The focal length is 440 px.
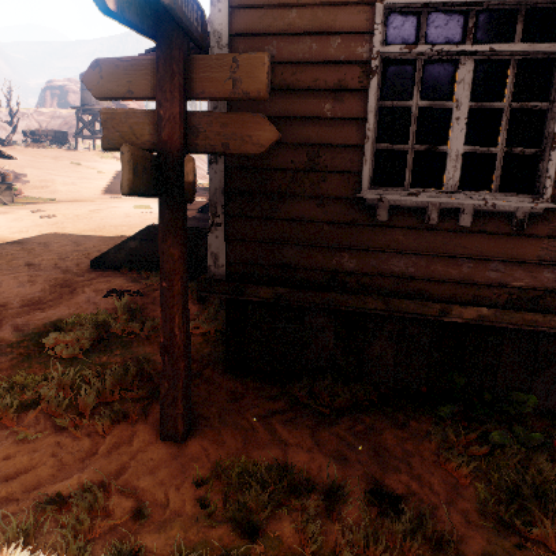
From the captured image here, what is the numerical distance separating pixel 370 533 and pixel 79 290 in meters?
5.93

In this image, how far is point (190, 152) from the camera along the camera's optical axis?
288cm

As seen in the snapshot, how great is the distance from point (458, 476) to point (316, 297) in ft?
5.49

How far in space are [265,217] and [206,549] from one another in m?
2.46

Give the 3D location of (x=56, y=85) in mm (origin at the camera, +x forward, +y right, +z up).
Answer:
(62481, -32405, 28350)

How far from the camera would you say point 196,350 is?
481 cm

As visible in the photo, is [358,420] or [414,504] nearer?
[414,504]

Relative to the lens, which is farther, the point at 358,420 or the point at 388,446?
the point at 358,420

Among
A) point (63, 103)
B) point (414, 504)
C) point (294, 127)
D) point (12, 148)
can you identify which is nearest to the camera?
point (414, 504)

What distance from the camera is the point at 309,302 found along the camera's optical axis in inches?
152

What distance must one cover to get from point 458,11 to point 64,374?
14.4 ft

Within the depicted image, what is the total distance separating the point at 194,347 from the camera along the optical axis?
4908 millimetres

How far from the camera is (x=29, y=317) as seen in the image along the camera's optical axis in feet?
18.9

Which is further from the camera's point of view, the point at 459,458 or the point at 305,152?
the point at 305,152

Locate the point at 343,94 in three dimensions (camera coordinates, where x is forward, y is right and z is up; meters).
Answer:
(3.46, 0.53, 1.49)

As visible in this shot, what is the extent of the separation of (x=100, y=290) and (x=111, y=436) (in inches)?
165

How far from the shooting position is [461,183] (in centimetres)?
1025

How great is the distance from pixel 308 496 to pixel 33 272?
7.00 metres

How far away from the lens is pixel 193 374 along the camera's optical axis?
169 inches

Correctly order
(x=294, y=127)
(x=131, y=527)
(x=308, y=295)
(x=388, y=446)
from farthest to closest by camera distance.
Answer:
(x=308, y=295) > (x=294, y=127) > (x=388, y=446) > (x=131, y=527)

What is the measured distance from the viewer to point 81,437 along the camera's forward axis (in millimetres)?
3275

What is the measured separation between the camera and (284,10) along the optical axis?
3.39 meters

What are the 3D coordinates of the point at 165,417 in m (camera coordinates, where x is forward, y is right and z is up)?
(3.25, -0.82, -1.01)
